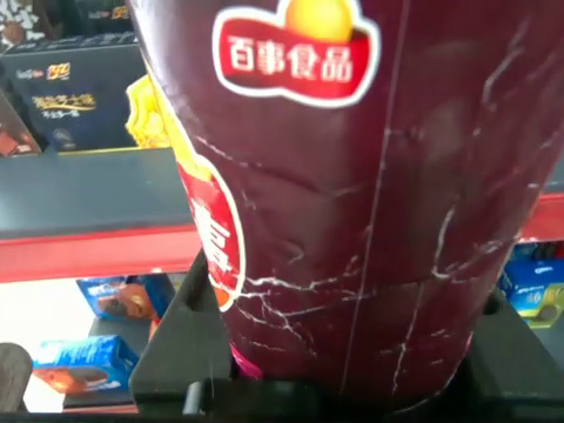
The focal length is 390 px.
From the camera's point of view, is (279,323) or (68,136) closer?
(279,323)

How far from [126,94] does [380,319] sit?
1.131 ft

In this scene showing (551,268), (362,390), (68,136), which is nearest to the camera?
(362,390)

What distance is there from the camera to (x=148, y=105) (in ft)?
1.145

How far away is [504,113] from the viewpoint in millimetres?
38

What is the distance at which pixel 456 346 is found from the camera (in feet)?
0.216

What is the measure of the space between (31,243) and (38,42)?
0.571ft

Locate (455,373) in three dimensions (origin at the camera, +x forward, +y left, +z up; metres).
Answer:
(0.074, -0.034, -0.032)

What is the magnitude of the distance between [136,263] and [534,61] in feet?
1.075

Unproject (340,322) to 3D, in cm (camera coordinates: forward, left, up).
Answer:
(5.8, -0.9, -1.7)

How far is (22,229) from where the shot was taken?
0.325 m

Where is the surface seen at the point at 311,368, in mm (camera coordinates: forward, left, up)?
(66, -5, -27)

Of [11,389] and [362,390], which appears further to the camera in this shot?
[11,389]

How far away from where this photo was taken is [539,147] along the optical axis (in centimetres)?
4.2

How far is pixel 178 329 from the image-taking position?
0.261 feet

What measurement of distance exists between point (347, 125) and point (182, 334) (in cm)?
5.8

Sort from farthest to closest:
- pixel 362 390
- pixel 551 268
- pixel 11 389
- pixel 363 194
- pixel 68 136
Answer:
pixel 551 268, pixel 68 136, pixel 11 389, pixel 362 390, pixel 363 194

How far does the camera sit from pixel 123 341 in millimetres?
612

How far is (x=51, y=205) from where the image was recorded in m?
0.345

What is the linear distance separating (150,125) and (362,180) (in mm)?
355

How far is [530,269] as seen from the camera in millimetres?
560

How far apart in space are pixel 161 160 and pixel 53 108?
10.5 cm

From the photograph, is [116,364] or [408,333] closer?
[408,333]
